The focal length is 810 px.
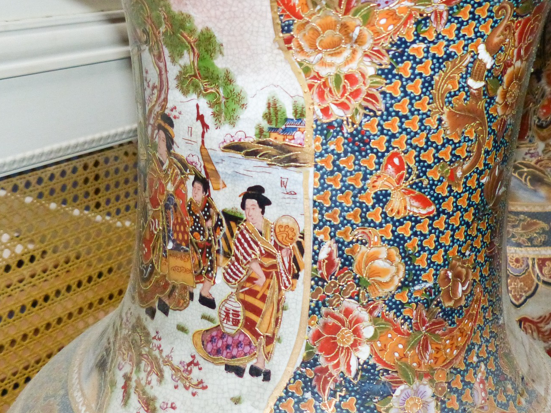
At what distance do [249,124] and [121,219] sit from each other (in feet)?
2.38

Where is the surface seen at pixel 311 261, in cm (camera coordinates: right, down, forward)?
(3, 4, 66)

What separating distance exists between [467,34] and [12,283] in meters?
0.78

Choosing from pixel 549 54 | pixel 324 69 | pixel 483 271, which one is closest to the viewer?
pixel 324 69

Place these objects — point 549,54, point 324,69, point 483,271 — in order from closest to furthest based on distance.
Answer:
point 324,69, point 483,271, point 549,54

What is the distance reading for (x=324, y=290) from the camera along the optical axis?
26.3 inches

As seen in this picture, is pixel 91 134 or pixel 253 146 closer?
pixel 253 146

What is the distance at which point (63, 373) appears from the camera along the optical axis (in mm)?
849

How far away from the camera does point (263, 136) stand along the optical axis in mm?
641

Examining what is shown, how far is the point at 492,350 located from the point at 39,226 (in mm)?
696

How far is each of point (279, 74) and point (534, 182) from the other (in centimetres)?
77

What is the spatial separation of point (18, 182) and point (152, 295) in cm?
47

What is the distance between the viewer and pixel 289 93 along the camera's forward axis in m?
0.63

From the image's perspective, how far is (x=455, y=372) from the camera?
2.35ft

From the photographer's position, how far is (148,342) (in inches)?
29.5

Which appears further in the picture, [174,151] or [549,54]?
[549,54]

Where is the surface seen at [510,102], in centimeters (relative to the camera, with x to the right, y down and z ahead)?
(20, -9, 70)

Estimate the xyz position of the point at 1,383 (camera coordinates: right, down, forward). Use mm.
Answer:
(-387, 250, 1172)

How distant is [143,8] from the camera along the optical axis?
0.69 meters

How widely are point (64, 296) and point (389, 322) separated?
70 centimetres

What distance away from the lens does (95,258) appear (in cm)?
129

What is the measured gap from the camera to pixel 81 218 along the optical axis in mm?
1251
